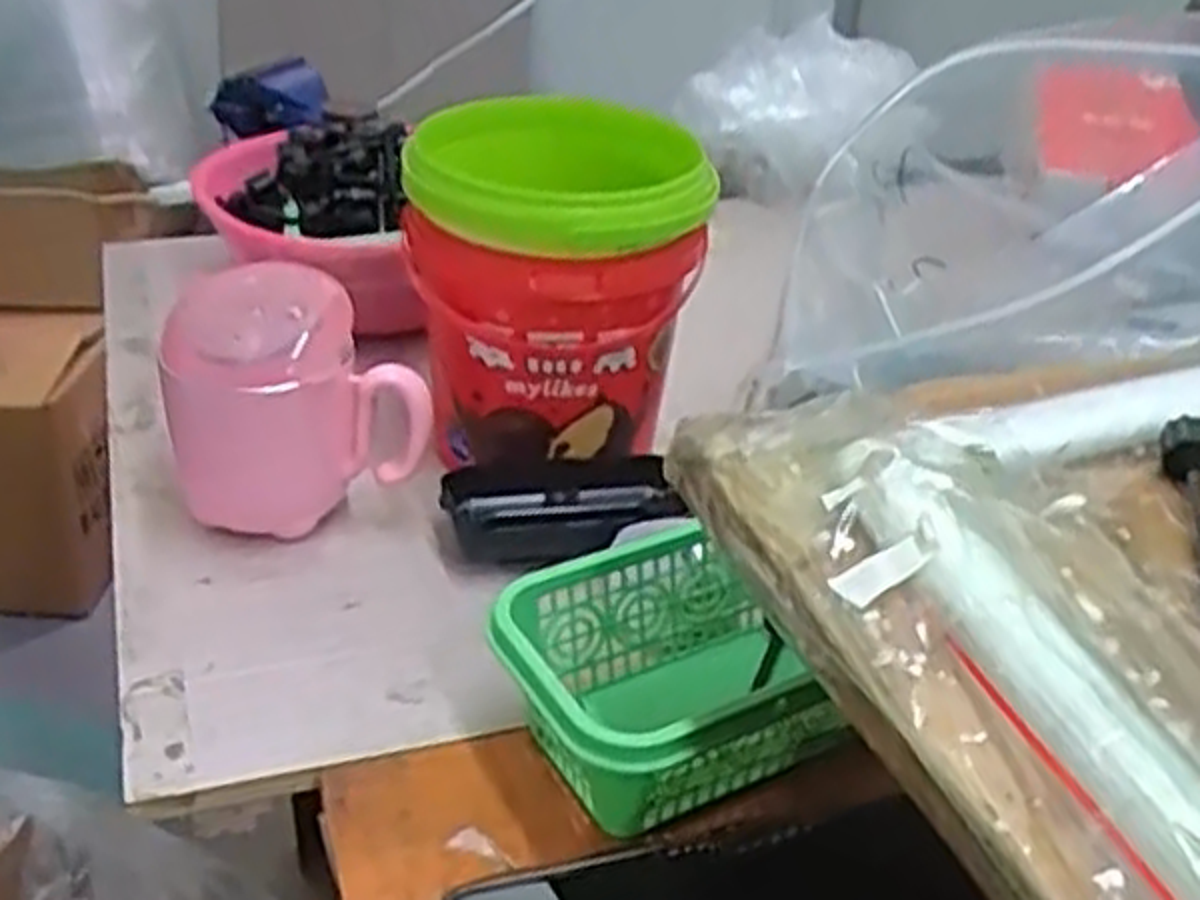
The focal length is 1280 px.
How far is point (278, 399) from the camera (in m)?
0.511
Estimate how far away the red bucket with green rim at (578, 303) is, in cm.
59.3
